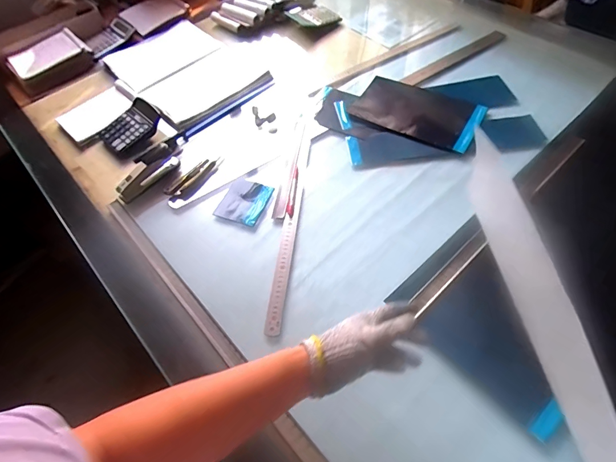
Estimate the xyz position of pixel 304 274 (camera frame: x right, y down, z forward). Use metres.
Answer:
(-0.006, 0.082, 0.707)

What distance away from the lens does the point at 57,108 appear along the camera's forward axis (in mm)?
1112

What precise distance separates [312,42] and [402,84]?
45.0cm

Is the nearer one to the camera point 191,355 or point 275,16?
point 191,355

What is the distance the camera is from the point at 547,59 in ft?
3.342

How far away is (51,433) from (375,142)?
2.630ft

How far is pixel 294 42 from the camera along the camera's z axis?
4.293 feet

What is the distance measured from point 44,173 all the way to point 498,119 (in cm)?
115.9

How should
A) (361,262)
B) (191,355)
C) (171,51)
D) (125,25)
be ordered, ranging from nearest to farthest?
(191,355)
(361,262)
(171,51)
(125,25)

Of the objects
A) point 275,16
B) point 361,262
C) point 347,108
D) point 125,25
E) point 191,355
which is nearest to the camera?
point 191,355

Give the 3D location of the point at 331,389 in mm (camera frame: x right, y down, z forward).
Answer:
(26, 171, 407)

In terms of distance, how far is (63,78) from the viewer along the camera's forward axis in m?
1.236

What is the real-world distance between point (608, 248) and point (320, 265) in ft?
2.180

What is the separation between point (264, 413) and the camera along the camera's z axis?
0.383 m

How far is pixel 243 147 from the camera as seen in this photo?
35.55 inches

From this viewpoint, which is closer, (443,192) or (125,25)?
(443,192)

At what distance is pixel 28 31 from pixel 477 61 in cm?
157.7

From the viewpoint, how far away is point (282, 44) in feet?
4.318

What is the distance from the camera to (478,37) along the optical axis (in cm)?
112.4

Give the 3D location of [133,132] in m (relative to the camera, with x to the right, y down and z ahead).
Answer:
(-0.448, -0.254, 0.965)

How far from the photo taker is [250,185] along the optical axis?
2.756 feet

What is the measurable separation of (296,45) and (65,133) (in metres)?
0.785

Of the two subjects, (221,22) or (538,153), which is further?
(221,22)
